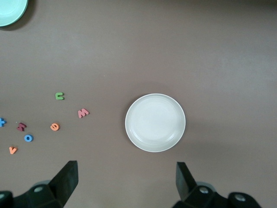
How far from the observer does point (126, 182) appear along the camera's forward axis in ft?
1.989

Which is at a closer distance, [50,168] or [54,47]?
[54,47]

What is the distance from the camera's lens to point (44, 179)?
1.972 ft

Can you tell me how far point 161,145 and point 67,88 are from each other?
14.50 inches

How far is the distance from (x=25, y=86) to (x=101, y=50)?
278 millimetres

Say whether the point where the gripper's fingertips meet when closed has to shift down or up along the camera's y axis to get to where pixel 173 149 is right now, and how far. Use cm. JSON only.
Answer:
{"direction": "down", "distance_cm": 9.7}

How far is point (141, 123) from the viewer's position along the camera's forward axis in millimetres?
567

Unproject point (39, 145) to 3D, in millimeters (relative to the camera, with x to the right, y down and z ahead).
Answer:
(-349, 142, 580)

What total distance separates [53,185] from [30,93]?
54.1cm

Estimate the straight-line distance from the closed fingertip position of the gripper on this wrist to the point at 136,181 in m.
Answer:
0.494

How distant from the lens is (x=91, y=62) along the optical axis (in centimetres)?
53.9

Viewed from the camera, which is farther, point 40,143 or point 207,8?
point 40,143

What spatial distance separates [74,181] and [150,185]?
52.7cm

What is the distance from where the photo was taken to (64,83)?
0.548 metres

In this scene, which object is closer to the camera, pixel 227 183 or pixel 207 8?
pixel 207 8

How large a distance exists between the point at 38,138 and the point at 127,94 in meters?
0.346

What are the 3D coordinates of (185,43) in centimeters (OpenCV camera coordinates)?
(14.5, -19.5, 53.3)

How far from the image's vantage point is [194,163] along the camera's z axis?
0.596m

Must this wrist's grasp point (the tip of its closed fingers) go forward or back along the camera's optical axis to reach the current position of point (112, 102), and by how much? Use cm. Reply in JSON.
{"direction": "forward", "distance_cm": 39.6}

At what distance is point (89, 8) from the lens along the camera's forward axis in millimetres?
514

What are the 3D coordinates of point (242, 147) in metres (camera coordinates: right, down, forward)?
(0.364, 0.152, 0.589)

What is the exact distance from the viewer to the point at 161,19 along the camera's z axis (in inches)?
20.52

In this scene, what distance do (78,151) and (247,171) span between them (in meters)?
0.615

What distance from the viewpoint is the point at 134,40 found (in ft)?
1.737

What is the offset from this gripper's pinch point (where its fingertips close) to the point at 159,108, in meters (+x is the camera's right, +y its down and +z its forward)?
(0.077, -0.045, 0.395)
